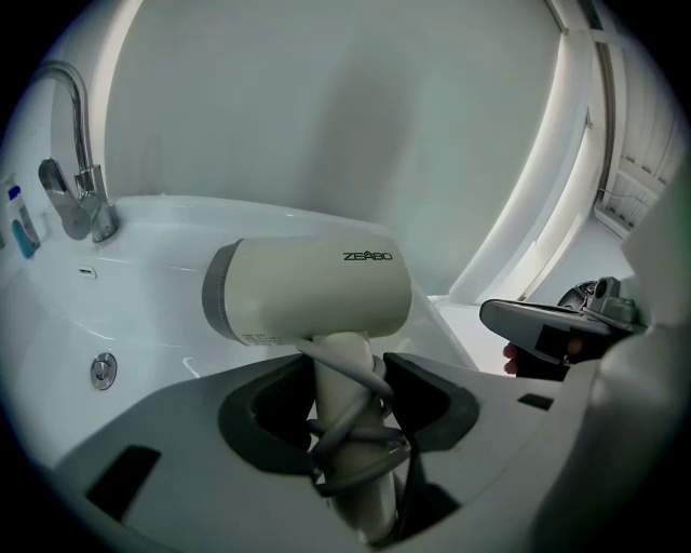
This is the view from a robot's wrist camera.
Prompt: From the camera's viewpoint, is the spot at pixel x=468, y=265 closer in than the barrel @ x=314, y=291? Write 1 for yes and 0 for no.
Response: 0

Prompt: From the camera's viewpoint, is the spot at pixel x=246, y=156 closer in than the spot at pixel x=360, y=196? Write 1 for yes and 0 for no.
Response: 1

Prompt: From the camera's viewpoint, is the spot at pixel x=411, y=153 closer in than the spot at pixel x=457, y=225? Write 1 for yes and 0 for no.
Response: 1

